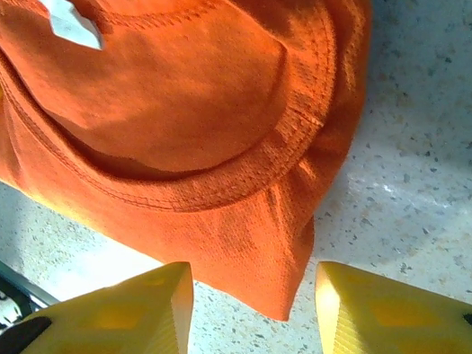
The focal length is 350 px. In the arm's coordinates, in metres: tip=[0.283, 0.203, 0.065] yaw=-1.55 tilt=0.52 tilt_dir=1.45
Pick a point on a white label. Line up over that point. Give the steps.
White label: pixel (70, 20)
Where the gripper would land: (293, 229)
Offset right in the picture ~ -0.080 m
Offset up in the picture ~ 0.064 m
Picture right, in the arm's axes = (cos(yaw), sin(yaw)) = (cos(-1.55), sin(-1.55)) = (0.021, -1.000)
Picture up, in the arm's axes = (-sin(yaw), cos(yaw)) = (1.000, 0.021)
Move = offset right * picture right + offset up * picture up = -0.080 * (0.021, -1.000) + 0.064 * (1.000, 0.021) = (0.062, 0.081) m
New position = tip + move = (0.283, 0.203) + (0.062, 0.081) = (0.345, 0.284) m
Length of the move = sqrt(0.062**2 + 0.081**2) = 0.102 m
Lined up before moving (within 0.02 m)? 0.102 >= 0.02, so no
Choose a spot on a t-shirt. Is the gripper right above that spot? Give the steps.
T-shirt: pixel (167, 101)
Where the gripper would land: (293, 229)
Offset right in the picture ~ -0.047 m
Offset up in the picture ~ 0.037 m
Picture right, in the arm's axes = (cos(yaw), sin(yaw)) = (cos(-1.55), sin(-1.55)) = (0.021, -1.000)
Picture up, in the arm's axes = (-sin(yaw), cos(yaw)) = (1.000, 0.021)
Move = offset right * picture right + offset up * picture up = -0.047 * (0.021, -1.000) + 0.037 * (1.000, 0.021) = (0.036, 0.048) m
New position = tip + move = (0.283, 0.203) + (0.036, 0.048) = (0.319, 0.251) m
Length of the move = sqrt(0.036**2 + 0.048**2) = 0.060 m
Lined up (within 0.02 m)? 0.060 >= 0.02, so no
